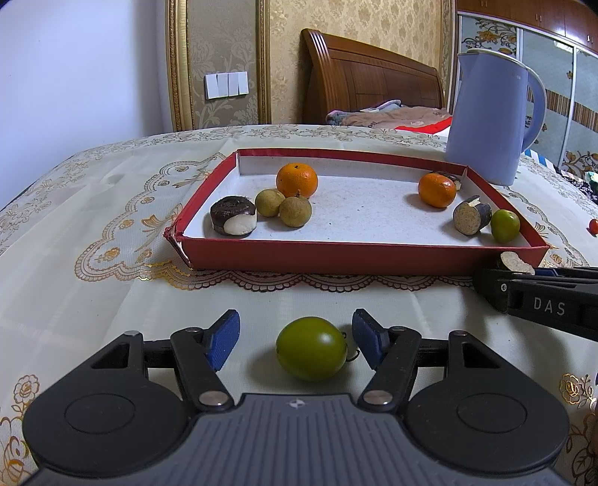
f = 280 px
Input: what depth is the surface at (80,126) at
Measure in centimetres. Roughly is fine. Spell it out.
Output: sixty centimetres
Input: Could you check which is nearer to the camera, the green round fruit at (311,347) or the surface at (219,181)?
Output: the green round fruit at (311,347)
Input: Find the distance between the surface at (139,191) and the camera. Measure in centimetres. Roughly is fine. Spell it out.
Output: thirty-two centimetres
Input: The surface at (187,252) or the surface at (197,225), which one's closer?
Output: the surface at (187,252)
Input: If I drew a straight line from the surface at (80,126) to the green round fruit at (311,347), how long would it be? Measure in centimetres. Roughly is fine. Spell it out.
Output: ninety-three centimetres
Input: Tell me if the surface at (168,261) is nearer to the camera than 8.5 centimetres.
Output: no
